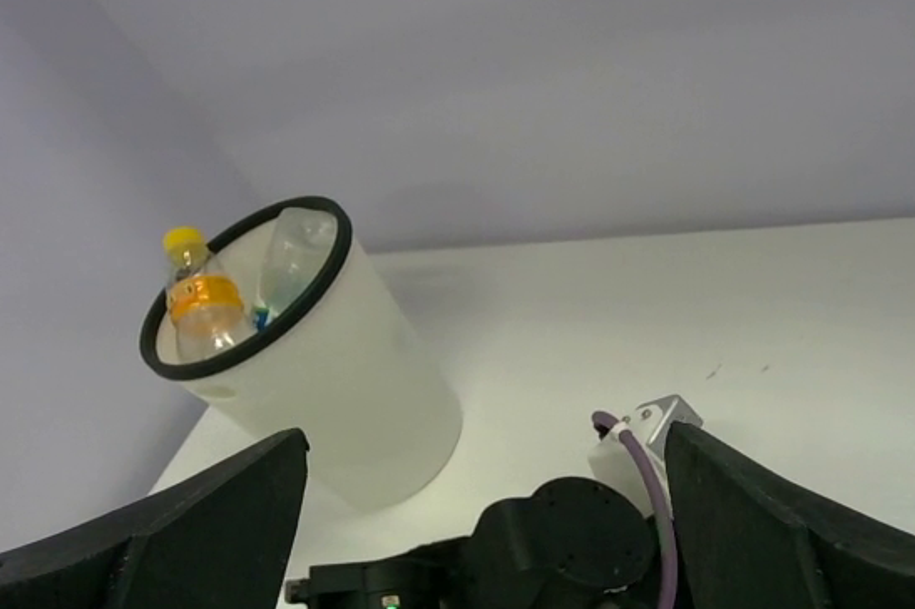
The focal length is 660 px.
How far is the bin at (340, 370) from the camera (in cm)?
53.6
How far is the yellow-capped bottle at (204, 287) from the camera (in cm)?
53.0
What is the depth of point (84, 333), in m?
0.76
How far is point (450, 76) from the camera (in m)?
0.67
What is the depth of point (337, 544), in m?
0.63
